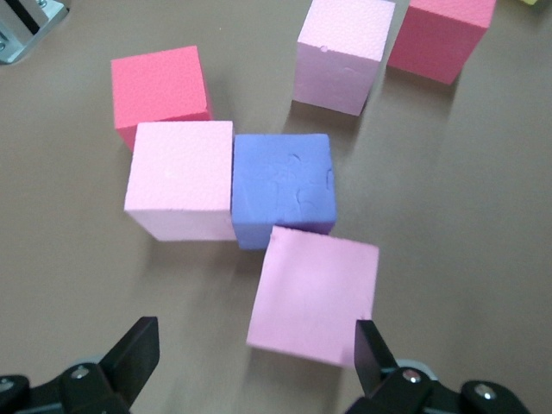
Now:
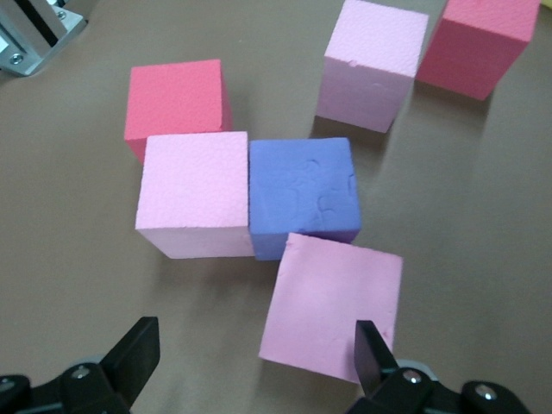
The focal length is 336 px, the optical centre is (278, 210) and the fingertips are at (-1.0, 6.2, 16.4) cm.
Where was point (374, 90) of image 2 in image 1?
[345, 75]
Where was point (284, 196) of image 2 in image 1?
[265, 188]
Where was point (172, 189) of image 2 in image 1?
[160, 173]
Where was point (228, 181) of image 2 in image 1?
[212, 167]
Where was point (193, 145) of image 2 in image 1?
[181, 133]
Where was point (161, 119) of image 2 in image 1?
[148, 106]
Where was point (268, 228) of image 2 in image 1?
[249, 218]
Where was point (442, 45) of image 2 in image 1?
[410, 32]
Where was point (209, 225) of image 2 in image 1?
[193, 208]
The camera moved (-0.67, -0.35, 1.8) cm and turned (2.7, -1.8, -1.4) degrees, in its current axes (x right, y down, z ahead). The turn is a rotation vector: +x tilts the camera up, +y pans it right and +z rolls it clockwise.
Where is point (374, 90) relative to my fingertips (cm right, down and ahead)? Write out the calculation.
In image 1: (345, 75)
Lens distortion: small
Without the rotation = (345, 75) rotated by (-2.7, 1.8, 1.4) degrees = (358, 94)
Shift in x = 358 - 374 = -16 px
Pixels from centre = 358 - 278 = 80 px
Depth = (focal length × move right - pixels from centre × move ahead) / shift = (336 × (-0.67) - 80 × 1.8) / (-16) = (-225.12 - 144) / (-16) = -369.12 / (-16) = 23.1 cm
Right of the camera = (x - centre x) × depth / focal length = (374 - 278) × 23.1 / 336 = 6.6 cm
Down from the camera = (y - centre y) × depth / focal length = (90 - 210) × 23.1 / 336 = -8.2 cm
From the fingertips = (right, down, depth) - fingertips = (6.6, -8.2, 23.1) - (-1.0, 6.2, 16.4) = (7.6, -14.4, 6.7) cm
Between the fingers? no
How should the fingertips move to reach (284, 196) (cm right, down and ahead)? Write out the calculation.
In image 1: (265, 188)
Lens distortion: small
Without the rotation = (265, 188) rotated by (-2.7, 1.8, 1.4) degrees = (276, 204)
Shift in x = 276 - 284 = -8 px, too small to triangulate
Depth by eye ≈ 18.8 cm
Right of the camera = (x - centre x) × depth / focal length = (284 - 278) × 18.8 / 336 = 0.3 cm
Down from the camera = (y - centre y) × depth / focal length = (196 - 210) × 18.8 / 336 = -0.8 cm
From the fingertips = (right, down, depth) - fingertips = (0.3, -0.8, 18.8) - (-1.0, 6.2, 16.4) = (1.3, -7.0, 2.4) cm
Between the fingers? no
